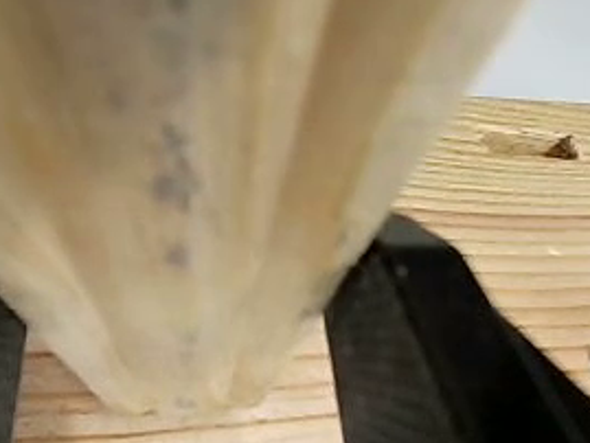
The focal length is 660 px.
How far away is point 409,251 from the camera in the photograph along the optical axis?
2.95 inches

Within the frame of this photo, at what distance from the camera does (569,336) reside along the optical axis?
19.4 centimetres

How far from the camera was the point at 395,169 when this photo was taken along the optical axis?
0.07 metres

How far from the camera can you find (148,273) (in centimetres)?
6.6

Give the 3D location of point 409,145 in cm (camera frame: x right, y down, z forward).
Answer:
(1.0, -0.7, 6.4)

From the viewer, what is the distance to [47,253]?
2.44 inches

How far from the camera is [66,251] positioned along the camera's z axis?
0.06m

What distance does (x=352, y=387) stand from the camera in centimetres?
8.2

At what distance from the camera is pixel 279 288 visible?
0.08 meters

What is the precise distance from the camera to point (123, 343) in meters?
0.08
